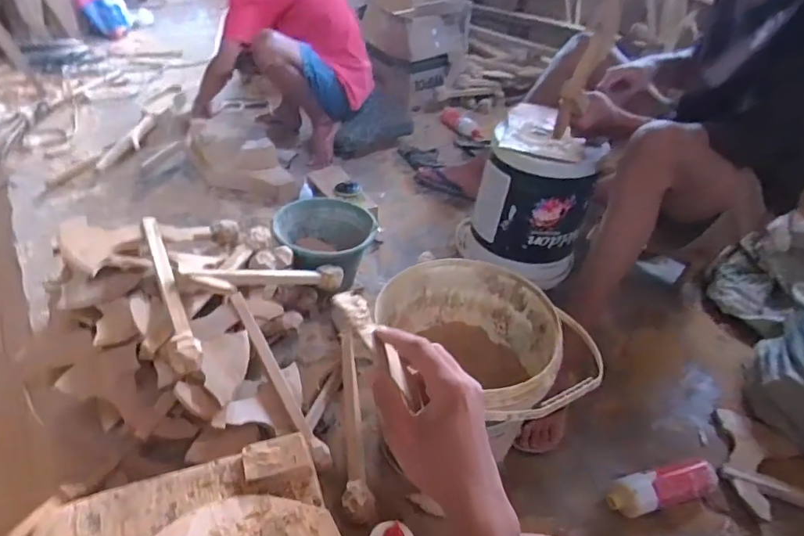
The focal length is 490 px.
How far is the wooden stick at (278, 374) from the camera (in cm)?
95.2
